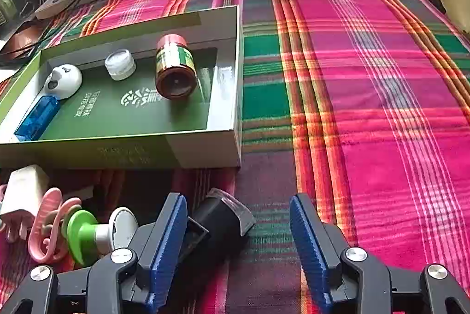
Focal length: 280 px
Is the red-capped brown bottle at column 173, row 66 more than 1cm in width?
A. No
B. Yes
B.
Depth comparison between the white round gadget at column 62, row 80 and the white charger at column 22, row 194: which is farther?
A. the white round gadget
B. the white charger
A.
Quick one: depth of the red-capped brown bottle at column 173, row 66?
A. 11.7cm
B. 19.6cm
B.
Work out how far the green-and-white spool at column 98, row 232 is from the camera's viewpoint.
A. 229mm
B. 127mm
B.
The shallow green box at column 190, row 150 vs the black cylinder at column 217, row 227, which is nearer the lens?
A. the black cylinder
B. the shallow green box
A.
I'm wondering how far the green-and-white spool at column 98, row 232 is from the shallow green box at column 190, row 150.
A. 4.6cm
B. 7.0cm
B.
